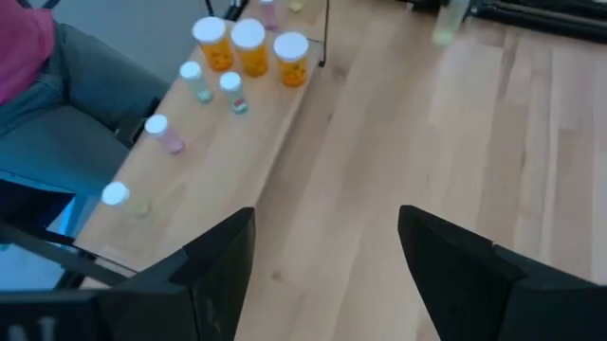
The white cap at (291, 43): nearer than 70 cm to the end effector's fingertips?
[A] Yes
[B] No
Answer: A
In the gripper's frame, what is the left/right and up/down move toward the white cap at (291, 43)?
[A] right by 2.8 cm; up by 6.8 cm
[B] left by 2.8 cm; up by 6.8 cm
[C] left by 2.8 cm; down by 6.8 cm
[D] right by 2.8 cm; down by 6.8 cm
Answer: B
